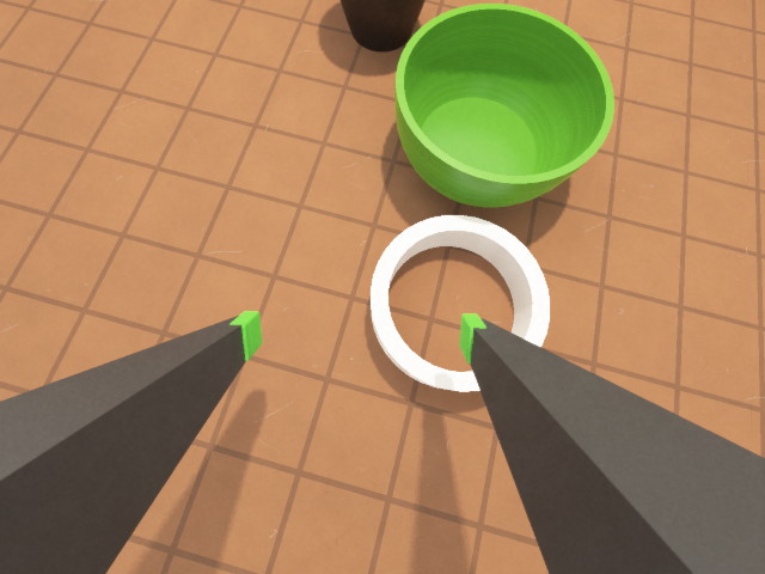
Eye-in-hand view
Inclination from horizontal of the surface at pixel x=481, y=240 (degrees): 89
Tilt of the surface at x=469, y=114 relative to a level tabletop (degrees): 0
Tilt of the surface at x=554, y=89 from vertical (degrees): 16
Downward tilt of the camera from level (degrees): 75
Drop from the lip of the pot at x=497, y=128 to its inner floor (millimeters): 48
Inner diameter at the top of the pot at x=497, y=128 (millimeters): 108
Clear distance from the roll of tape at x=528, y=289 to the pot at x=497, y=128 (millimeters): 9
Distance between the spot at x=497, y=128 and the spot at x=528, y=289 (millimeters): 120
